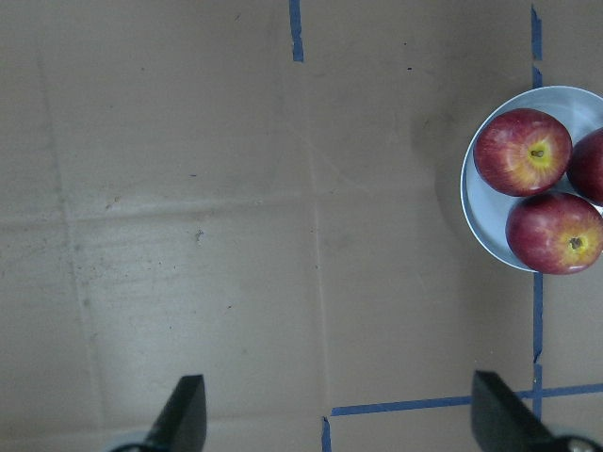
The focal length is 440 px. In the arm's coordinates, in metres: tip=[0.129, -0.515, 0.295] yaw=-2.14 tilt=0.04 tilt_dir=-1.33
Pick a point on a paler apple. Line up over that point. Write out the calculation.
Paler apple: pixel (522, 151)
Where the gripper would land: (310, 261)
Error right in the image ≈ 0.179 m
Error up in the image ≈ 0.103 m
Image right, in the arm's axes = (cos(yaw), sin(yaw)) = (cos(-2.14), sin(-2.14)) = (-0.539, -0.842)
Image up, in the arm's axes = (-sin(yaw), cos(yaw)) = (0.842, -0.539)
Move = error right × image right + error up × image up = 0.179 × (-0.539, -0.842) + 0.103 × (0.842, -0.539) = (-0.010, -0.206) m
Goal = tip + move = (0.129, -0.515) + (-0.010, -0.206) = (0.119, -0.721) m
Distance to move = √((-0.010)² + (-0.206)²) = 0.206 m
Lined up before moving (within 0.02 m)? 0.206 ≥ 0.02, so no
